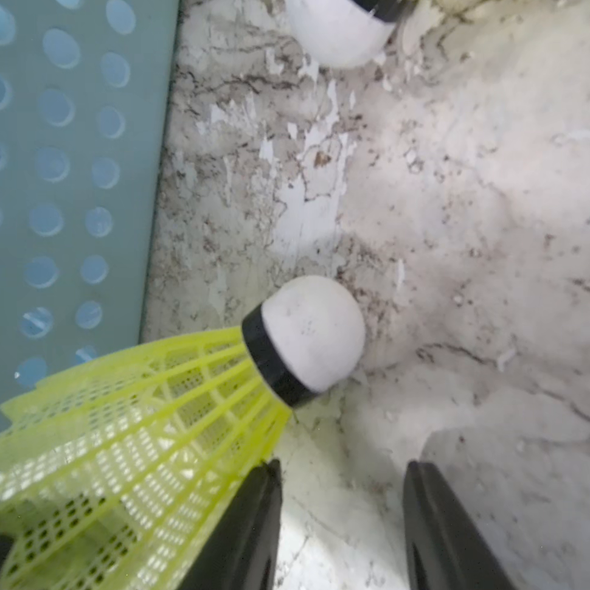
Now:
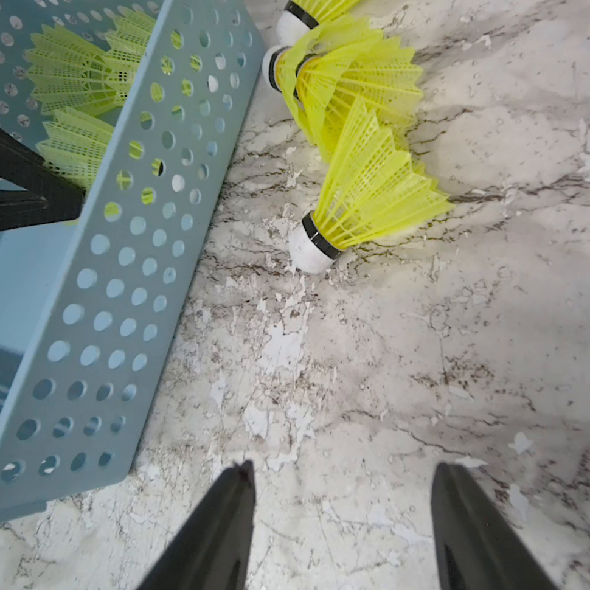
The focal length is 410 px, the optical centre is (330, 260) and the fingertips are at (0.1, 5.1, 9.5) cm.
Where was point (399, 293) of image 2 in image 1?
[548, 85]
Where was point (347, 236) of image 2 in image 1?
out of view
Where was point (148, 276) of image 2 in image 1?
[61, 127]
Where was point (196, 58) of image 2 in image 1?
out of view
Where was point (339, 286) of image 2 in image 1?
[404, 90]
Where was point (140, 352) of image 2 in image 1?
[91, 254]
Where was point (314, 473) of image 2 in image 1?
[369, 445]
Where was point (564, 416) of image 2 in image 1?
out of view
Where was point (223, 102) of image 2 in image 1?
out of view
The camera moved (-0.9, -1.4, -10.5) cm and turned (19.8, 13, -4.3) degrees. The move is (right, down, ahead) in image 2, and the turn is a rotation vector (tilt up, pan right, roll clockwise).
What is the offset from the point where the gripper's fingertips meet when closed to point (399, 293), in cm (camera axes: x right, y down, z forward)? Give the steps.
Match in image 1: (548, 85)
Lens distortion: small, but non-square pixels can throw off triangulation
Estimated depth ≈ 20.2 cm
Right of the camera = (x − centre x) × depth / focal length = (399 − 330) × 20.2 / 410 = 3.4 cm
Down from the camera = (y − centre y) × depth / focal length = (293 − 260) × 20.2 / 410 = 1.6 cm
From the fingertips = (right, down, depth) − fingertips = (3.4, 1.6, 20.2) − (0.1, 5.1, 9.5) = (3.3, -3.5, 10.7) cm
Between the fingers? no
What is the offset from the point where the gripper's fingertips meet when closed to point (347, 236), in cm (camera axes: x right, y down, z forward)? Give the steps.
Match in image 1: out of view, so can't triangulate
Estimated depth ≈ 19.5 cm
Right of the camera = (x − centre x) × depth / focal length = (347 − 330) × 19.5 / 410 = 0.8 cm
Down from the camera = (y − centre y) × depth / focal length = (236 − 260) × 19.5 / 410 = -1.1 cm
From the fingertips = (right, down, depth) − fingertips = (0.8, -1.1, 19.5) − (0.1, 5.1, 9.5) = (0.7, -6.2, 10.0) cm
Between the fingers? no
